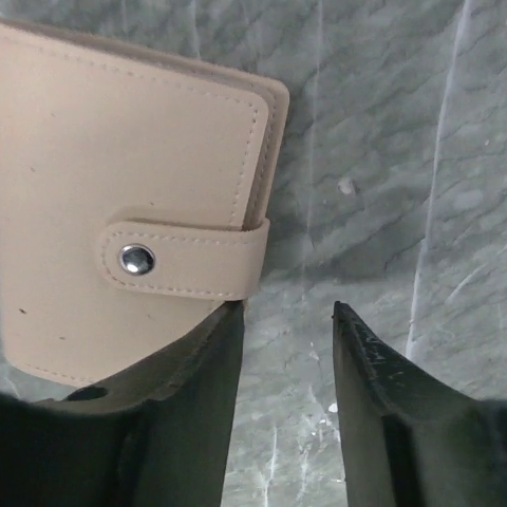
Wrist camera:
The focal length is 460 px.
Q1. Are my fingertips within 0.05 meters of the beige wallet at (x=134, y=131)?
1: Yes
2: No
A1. 2

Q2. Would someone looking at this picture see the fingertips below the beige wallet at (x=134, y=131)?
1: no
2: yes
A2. 2

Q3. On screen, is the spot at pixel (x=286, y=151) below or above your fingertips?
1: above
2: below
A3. 1

